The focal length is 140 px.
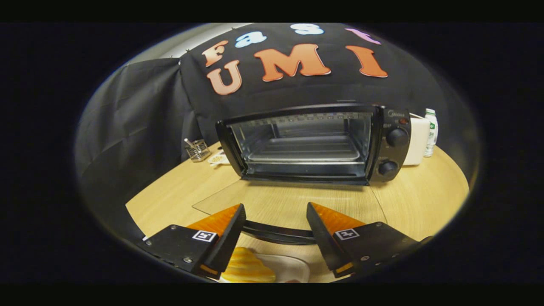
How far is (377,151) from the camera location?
177 mm

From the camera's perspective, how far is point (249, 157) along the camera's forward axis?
1.076 ft

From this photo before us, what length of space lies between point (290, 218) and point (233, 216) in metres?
0.14

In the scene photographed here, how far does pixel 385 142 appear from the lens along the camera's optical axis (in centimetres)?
16.1

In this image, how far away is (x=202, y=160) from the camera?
0.64m

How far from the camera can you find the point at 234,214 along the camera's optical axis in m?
0.12

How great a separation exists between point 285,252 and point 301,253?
0.02 m

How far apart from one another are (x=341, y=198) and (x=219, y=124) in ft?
1.00

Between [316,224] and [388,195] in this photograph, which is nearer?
[316,224]

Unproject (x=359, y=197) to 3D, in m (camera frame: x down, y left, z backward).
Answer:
(0.095, -0.163, -0.219)

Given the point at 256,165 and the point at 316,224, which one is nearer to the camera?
the point at 316,224

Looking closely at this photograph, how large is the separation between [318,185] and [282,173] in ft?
0.28

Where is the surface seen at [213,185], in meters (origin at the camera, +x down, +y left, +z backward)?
(0.106, 0.190, -0.381)

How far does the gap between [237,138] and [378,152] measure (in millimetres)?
284

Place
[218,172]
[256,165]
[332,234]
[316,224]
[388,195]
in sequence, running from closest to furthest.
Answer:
[332,234]
[316,224]
[388,195]
[256,165]
[218,172]

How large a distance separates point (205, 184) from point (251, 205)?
0.718ft

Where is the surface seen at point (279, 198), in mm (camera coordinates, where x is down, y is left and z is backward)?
(103, -8, -277)

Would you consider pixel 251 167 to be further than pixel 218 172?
No

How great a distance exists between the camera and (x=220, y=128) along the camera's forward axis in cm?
27.3

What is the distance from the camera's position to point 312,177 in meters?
0.27

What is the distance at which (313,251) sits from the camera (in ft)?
0.47

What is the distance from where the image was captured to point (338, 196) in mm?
241

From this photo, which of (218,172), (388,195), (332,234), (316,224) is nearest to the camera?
(332,234)
